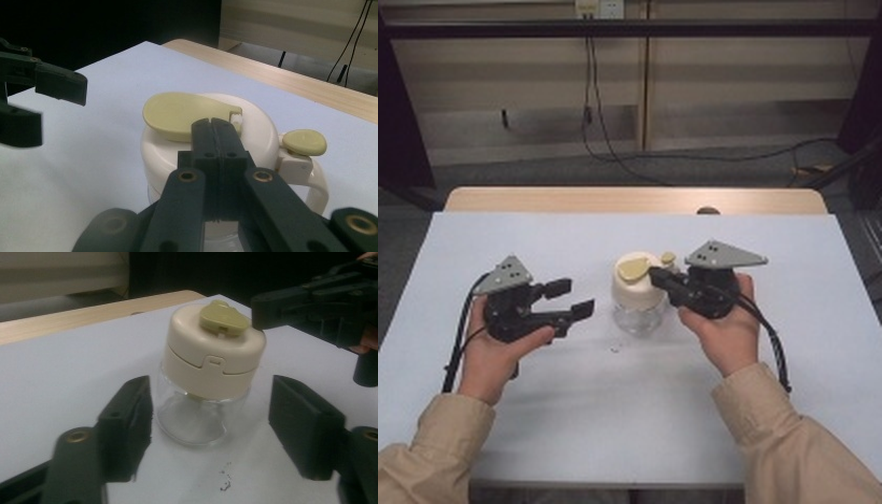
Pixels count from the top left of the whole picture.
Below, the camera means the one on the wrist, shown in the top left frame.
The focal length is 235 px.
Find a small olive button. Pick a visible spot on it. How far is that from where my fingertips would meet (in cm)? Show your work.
Where the fingertips would meet: pixel (207, 138), depth ~ 11.2 cm
Small olive button: pixel (303, 142), depth ~ 12.1 cm
Ahead = object depth - fingertip depth = 12.1 - 11.2 = 0.9 cm
Right of the fingertips ~ 5.0 cm
Down from the fingertips ~ 0.3 cm
Straight-line distance = sqrt(ahead**2 + right**2 + down**2) = sqrt(0.9**2 + 5.0**2 + 0.3**2) = 5.1 cm
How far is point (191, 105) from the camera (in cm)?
11.4
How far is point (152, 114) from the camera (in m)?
0.10
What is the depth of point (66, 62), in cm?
79.7
